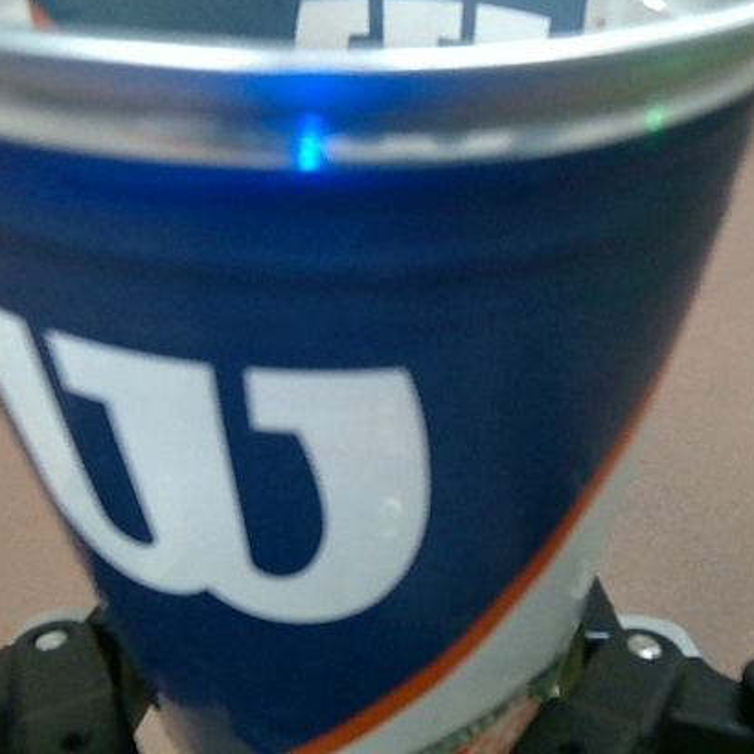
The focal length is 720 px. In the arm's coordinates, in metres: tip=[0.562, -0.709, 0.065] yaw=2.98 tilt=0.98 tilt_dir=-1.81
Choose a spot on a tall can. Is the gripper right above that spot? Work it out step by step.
Tall can: pixel (311, 188)
Where the gripper would land: (356, 706)
Gap right in the picture ≈ -0.010 m
Gap up in the picture ≈ -0.036 m (measured in the arm's xy plane; from this camera angle, the point appears above the landing spot)
Picture right, in the arm's axes = (cos(yaw), sin(yaw)) = (cos(2.98), sin(2.98)) = (-0.987, 0.161)
Picture up, in the arm's axes = (-sin(yaw), cos(yaw)) = (-0.161, -0.987)
Move = gap right × picture right + gap up × picture up = -0.010 × (-0.987, 0.161) + (-0.036) × (-0.161, -0.987) = (0.016, 0.034) m
Goal = tip + move = (0.562, -0.709) + (0.016, 0.034) = (0.578, -0.675) m
Distance to move = √(0.016² + 0.034²) = 0.038 m
Lined up (within 0.02 m)? 0.038 ≥ 0.02, so no
